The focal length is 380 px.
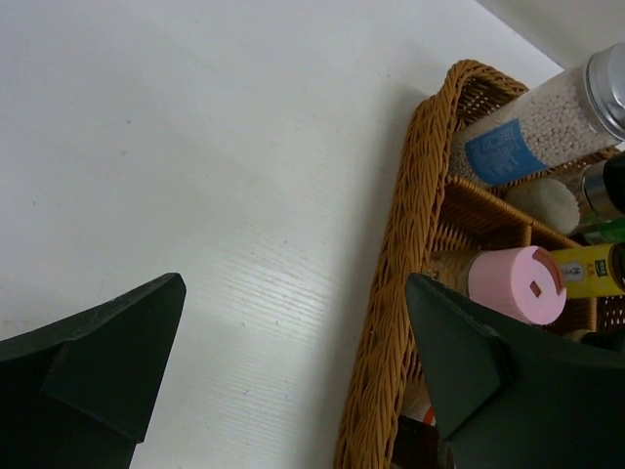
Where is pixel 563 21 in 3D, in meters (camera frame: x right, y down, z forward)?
(0.317, -0.267, 0.463)

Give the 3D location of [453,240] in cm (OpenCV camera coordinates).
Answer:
(13.5, 0.1, 34.6)

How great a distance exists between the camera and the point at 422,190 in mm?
282

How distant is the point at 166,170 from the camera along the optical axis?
26.9 centimetres

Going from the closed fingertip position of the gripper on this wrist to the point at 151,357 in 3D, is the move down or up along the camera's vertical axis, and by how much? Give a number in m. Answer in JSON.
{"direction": "down", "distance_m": 0.021}

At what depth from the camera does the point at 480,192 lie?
0.965 ft

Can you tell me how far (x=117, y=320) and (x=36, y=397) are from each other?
30 mm

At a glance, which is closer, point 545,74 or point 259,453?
point 259,453

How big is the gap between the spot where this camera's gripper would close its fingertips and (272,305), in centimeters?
13.4

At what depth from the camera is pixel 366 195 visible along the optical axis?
1.080 feet

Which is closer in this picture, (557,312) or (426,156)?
(557,312)

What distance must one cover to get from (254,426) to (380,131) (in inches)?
10.45

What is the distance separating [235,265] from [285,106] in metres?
0.140

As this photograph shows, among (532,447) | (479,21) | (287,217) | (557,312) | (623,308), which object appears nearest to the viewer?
(532,447)

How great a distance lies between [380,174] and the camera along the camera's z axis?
13.34 inches

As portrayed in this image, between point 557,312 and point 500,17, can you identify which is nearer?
point 557,312

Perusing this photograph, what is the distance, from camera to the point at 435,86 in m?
0.389

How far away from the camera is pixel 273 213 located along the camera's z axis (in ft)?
0.961

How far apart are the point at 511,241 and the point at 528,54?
28.8cm

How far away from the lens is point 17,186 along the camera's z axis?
23.2 centimetres

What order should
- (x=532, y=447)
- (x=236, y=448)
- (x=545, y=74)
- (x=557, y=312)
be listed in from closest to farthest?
(x=532, y=447) → (x=557, y=312) → (x=236, y=448) → (x=545, y=74)

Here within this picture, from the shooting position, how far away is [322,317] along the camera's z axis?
291 millimetres

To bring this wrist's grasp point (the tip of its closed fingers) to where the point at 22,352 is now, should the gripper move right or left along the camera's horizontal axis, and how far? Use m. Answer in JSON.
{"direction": "left", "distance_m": 0.050}

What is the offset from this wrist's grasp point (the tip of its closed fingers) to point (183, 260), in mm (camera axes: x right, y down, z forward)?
(-79, -3, 112)

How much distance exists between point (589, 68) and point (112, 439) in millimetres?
305

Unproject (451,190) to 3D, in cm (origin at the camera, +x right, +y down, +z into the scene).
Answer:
(11.6, -3.9, 30.0)

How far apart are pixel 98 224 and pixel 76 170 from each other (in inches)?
1.51
